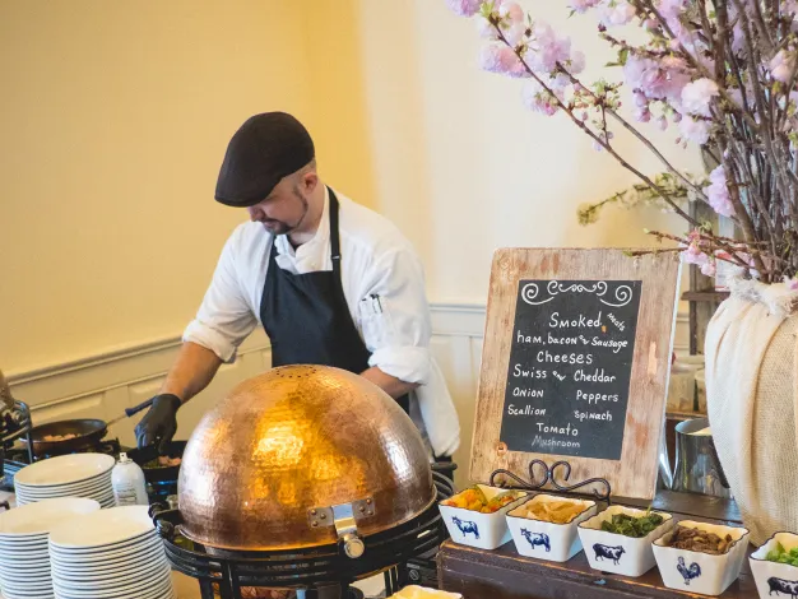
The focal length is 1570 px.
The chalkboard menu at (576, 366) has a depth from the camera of 277.2 centimetres.
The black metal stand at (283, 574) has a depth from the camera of 245.4 centimetres.
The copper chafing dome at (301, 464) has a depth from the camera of 247.9 centimetres.
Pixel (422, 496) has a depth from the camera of 263.1 centimetres.
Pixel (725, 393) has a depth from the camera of 243.2 centimetres.
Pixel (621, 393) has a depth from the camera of 272.5 centimetres.
